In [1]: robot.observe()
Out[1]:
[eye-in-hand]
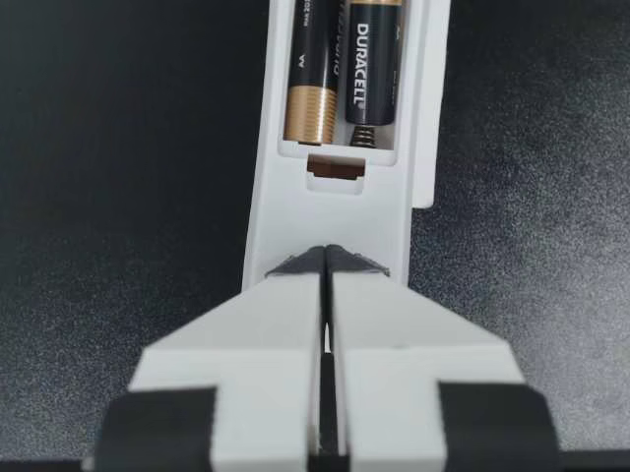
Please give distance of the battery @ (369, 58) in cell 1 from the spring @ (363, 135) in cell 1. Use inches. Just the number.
0.8
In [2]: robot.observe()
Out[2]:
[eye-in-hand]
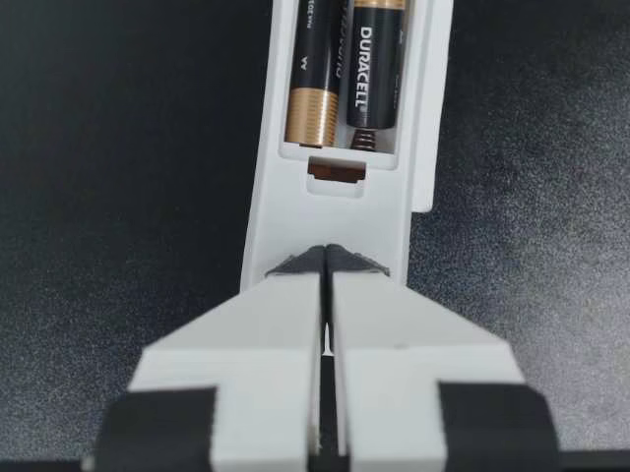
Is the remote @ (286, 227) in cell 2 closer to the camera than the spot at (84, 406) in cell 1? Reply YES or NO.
YES
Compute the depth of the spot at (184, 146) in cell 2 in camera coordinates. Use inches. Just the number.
7.7
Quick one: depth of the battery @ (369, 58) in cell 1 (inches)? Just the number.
6.7
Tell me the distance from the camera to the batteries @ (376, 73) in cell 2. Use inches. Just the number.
6.8
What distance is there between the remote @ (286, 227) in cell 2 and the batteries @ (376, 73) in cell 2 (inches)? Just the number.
1.9
